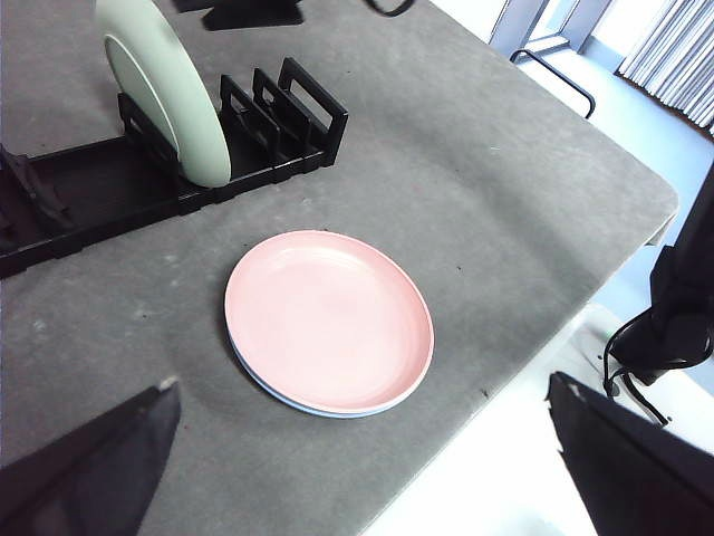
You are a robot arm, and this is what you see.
the green plate at [161, 89] z distance from camera (cm): 41.1
L/R of the pink plate at [330, 319] w.r.t. gripper: left
the green plate at [161, 89] lateral displacement (cm; count left as positive): +16.6
estimated depth of the pink plate at [330, 319] (cm): 49.7
